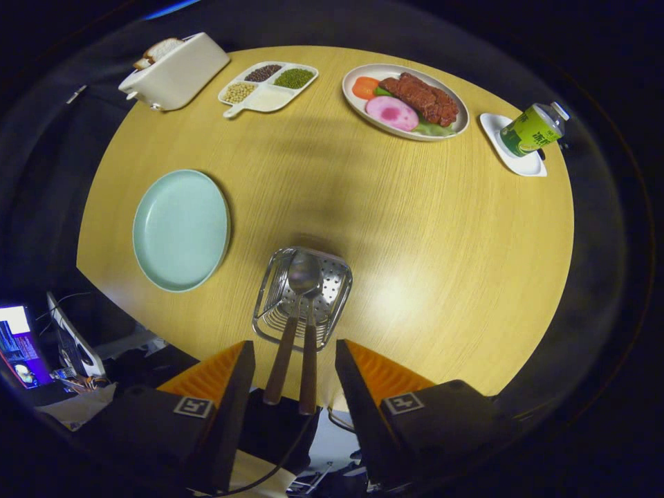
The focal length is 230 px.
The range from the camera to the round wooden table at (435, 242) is 276 millimetres.
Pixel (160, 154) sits 309 millimetres from the camera.
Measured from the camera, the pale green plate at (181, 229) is 296 millimetres away.
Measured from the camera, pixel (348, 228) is 284 millimetres away.
